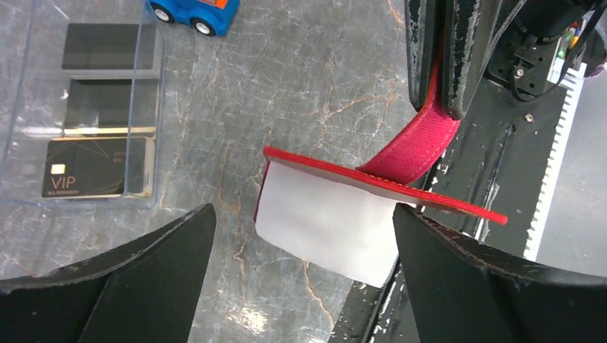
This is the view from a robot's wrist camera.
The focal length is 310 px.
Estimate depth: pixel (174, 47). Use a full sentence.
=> In camera coordinates, pixel (174, 47) has a depth of 0.341 meters.
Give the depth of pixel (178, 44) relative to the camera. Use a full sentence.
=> Along the camera's viewing axis, pixel (178, 44) is 0.342 meters out.
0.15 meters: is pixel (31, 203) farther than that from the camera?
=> Yes.
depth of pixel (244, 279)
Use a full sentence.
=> The camera is separated from pixel (244, 279) by 0.290 meters.
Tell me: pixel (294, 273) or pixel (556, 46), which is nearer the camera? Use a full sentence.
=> Of pixel (294, 273) and pixel (556, 46), nearest the camera position is pixel (294, 273).
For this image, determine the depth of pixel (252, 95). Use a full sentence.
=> Along the camera's viewing axis, pixel (252, 95) is 0.336 meters out.
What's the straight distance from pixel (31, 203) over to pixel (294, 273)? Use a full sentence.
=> The segment joining pixel (31, 203) and pixel (294, 273) has a length of 0.255 meters.
